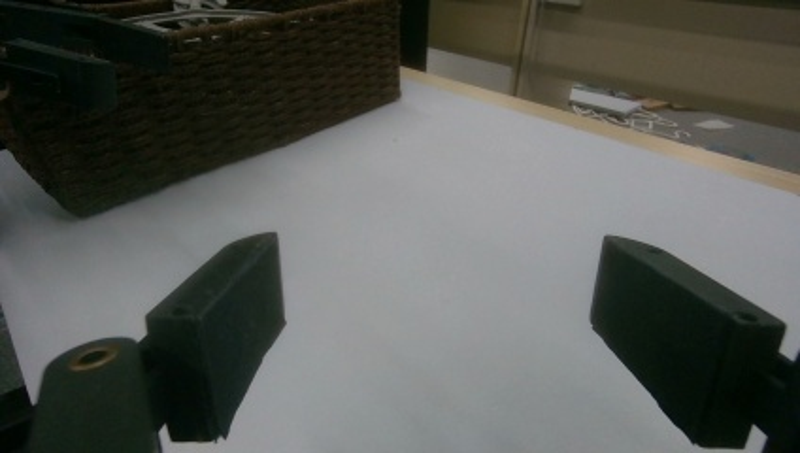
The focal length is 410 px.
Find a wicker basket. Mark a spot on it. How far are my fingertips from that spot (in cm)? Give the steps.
Where the fingertips would meet: pixel (431, 258), depth ≈ 11.2 cm
Wicker basket: pixel (276, 74), depth ≈ 39.3 cm
Forward = object depth − fingertip depth = 39.3 − 11.2 = 28.1 cm
Right of the fingertips ≈ -12.6 cm
Down from the fingertips ≈ -15.6 cm
Distance = √(forward² + right² + down²) = √(28.1² + (-12.6)² + (-15.6)²) = 34.5 cm
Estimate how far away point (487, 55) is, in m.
1.833
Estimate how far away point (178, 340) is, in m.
0.065
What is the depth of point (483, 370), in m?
0.212
